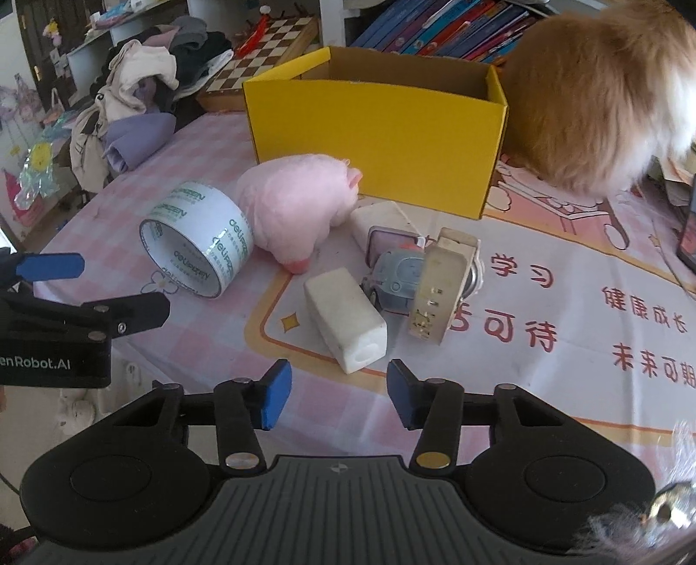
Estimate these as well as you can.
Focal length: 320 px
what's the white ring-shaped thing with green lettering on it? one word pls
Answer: Tape
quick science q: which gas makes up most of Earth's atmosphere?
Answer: Nitrogen, about 78%
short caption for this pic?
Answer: Robot gripper facing a cluttered table
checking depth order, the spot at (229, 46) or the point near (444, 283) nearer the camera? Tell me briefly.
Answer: The point near (444, 283) is in front.
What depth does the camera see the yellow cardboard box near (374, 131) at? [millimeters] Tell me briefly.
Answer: It's roughly 251 mm from the lens.
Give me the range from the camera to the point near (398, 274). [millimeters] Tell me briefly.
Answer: Approximately 176 mm.
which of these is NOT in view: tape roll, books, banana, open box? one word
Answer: Banana
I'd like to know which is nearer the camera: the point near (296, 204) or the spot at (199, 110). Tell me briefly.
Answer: The point near (296, 204), it seems.
